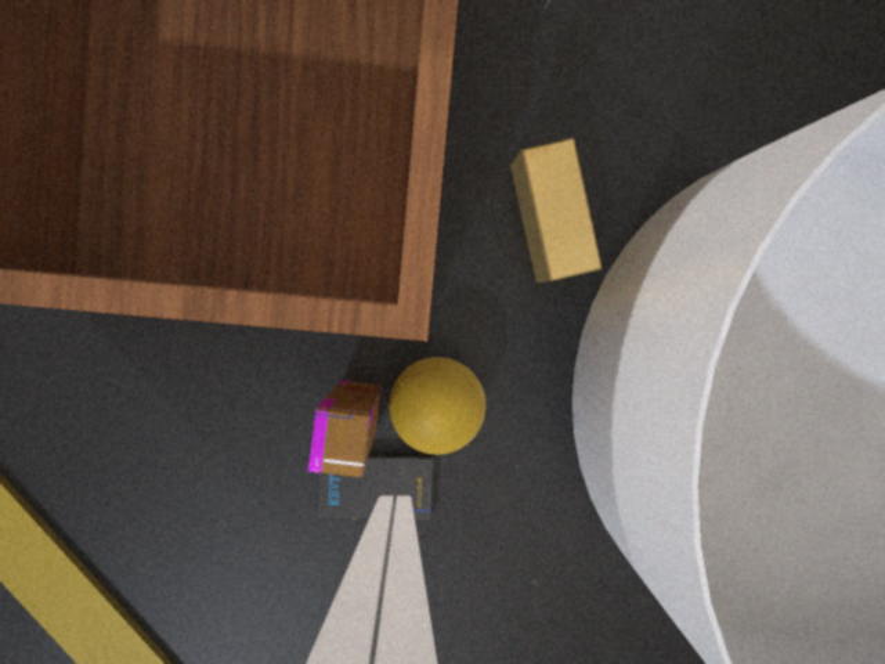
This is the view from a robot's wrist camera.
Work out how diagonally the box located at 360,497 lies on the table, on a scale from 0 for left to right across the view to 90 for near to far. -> About 2°.
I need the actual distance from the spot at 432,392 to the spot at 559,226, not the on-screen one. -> About 3.2 inches.
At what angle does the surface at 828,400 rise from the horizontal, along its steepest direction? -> About 0°.
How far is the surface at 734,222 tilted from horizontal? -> About 89°.
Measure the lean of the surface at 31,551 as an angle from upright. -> About 90°.
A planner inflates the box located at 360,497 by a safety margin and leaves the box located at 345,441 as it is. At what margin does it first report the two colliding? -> About 0.4 inches.
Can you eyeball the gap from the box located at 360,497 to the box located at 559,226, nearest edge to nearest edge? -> About 3.5 inches.
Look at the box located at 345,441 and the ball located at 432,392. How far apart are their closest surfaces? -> About 0.2 inches.
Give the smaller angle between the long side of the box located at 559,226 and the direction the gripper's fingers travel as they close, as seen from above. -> About 77°.
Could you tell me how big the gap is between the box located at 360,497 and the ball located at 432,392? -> About 0.4 inches.
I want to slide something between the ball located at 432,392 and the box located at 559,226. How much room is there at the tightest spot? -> About 1.9 inches.
